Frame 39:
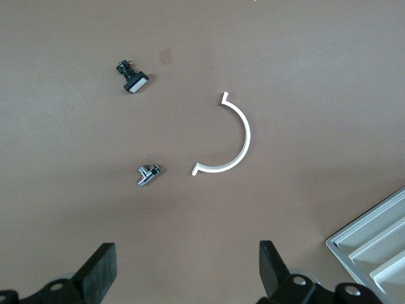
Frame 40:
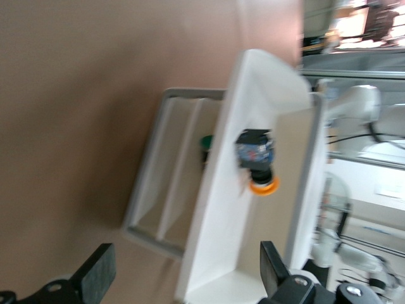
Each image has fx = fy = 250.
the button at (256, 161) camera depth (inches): 11
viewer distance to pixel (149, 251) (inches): 21
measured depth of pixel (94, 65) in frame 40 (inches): 14
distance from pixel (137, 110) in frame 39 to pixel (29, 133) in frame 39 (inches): 10
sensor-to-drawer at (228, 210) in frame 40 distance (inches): 12
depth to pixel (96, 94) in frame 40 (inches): 14
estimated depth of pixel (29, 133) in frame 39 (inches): 22
